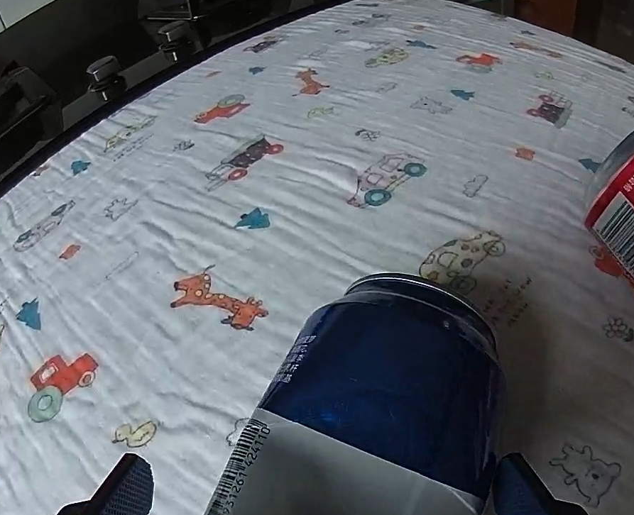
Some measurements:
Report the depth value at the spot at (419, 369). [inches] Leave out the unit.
4.0
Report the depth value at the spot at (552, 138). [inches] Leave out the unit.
9.9
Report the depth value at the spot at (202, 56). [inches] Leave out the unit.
18.0
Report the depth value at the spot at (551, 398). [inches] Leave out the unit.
5.7
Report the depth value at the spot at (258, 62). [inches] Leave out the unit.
15.1
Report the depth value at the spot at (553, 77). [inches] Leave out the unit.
12.2
